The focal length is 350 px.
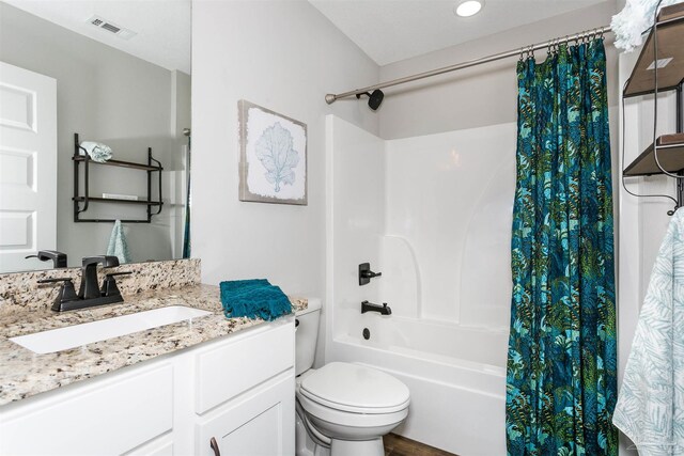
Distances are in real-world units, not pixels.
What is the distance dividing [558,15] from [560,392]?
2307 millimetres

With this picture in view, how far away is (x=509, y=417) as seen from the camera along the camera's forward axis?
1669 millimetres

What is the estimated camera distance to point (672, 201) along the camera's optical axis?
1.38 metres

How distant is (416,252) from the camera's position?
2.77 m

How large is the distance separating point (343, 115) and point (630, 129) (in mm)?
1611

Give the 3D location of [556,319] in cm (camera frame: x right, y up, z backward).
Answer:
(103, -44, -166)

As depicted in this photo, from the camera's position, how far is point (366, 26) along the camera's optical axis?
2367 mm

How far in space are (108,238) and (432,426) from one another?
1769 mm

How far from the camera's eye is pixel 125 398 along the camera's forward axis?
2.38 feet

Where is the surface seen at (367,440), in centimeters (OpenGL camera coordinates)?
(11, -93, -151)

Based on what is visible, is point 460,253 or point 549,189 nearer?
point 549,189

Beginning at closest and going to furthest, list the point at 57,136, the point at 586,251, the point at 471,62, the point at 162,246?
the point at 57,136
the point at 162,246
the point at 586,251
the point at 471,62

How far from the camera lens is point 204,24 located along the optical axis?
4.83ft

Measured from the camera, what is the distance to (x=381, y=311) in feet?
8.05

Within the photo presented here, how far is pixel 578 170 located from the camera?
167cm

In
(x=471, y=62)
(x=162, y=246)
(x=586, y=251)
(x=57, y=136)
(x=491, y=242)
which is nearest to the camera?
(x=57, y=136)

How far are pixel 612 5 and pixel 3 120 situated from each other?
119 inches

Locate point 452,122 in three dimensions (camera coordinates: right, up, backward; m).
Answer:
(0.84, 0.81, -2.64)

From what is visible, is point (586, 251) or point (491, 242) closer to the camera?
point (586, 251)

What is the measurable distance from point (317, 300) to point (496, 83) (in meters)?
1.97

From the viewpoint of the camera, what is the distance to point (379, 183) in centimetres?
281

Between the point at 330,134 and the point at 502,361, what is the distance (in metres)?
1.87

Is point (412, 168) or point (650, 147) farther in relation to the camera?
point (412, 168)
